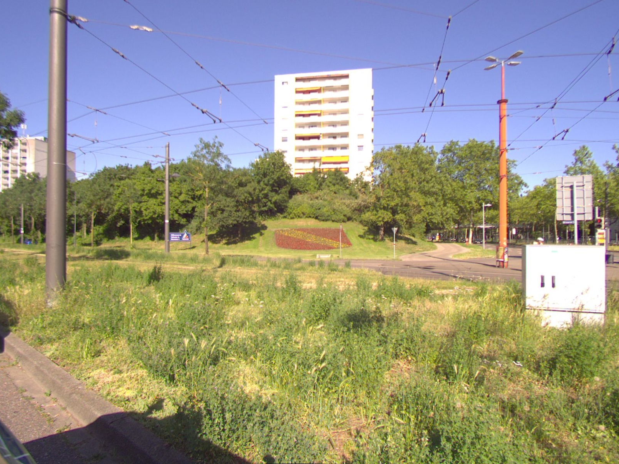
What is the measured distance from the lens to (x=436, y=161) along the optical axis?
244 feet

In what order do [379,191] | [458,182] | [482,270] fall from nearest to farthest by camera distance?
[482,270] → [379,191] → [458,182]

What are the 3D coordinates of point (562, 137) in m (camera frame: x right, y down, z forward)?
(9.61, -3.50, 15.01)

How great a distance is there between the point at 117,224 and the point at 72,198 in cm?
1433

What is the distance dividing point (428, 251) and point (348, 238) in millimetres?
9895

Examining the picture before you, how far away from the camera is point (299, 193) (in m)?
58.7

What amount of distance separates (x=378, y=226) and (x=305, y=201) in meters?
10.7

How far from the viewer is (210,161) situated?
24.6 metres

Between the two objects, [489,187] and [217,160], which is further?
[489,187]

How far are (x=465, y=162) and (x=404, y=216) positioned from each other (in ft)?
112

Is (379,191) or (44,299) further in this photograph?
(379,191)

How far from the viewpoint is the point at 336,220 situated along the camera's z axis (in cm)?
5313

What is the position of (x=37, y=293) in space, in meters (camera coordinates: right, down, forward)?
(-5.70, 1.25, 7.90)

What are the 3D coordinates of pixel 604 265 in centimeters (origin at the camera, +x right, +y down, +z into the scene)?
(478, 52, 645)

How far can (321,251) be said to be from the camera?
42003 mm

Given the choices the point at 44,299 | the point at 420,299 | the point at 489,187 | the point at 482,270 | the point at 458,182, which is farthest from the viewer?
the point at 458,182

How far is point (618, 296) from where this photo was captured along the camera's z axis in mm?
6417

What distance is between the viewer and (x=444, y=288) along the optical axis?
1200 cm

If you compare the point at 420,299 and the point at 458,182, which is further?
the point at 458,182

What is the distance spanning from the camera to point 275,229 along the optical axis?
51.3 meters

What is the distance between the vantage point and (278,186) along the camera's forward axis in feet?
193

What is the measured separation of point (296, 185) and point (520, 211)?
49.5 metres

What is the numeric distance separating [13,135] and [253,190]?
29119 millimetres
